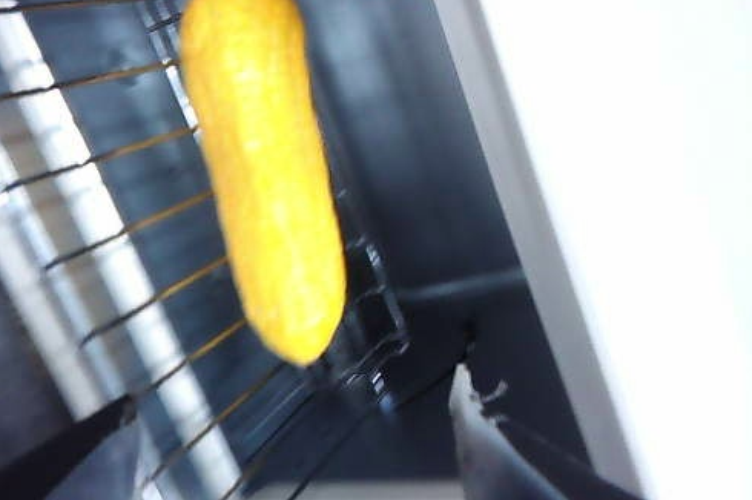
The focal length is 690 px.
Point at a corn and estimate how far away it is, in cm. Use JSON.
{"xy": [260, 158], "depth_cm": 22.2}
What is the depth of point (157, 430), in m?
0.272
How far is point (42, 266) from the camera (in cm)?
25.6
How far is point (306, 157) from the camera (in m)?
0.229
